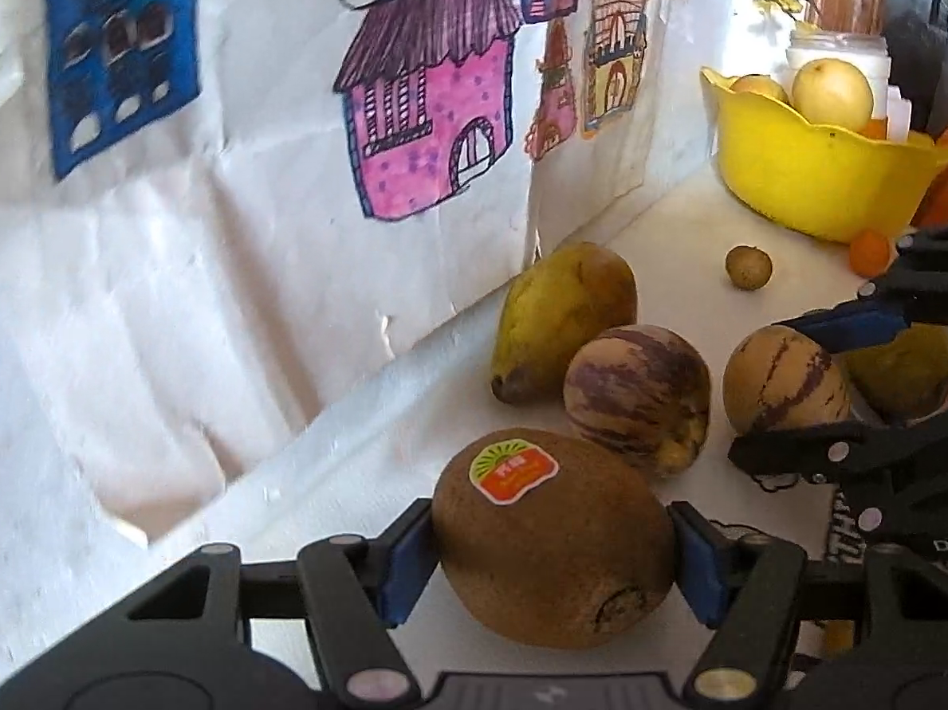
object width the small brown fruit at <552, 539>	5.5 cm.
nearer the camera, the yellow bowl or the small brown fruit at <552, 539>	The small brown fruit.
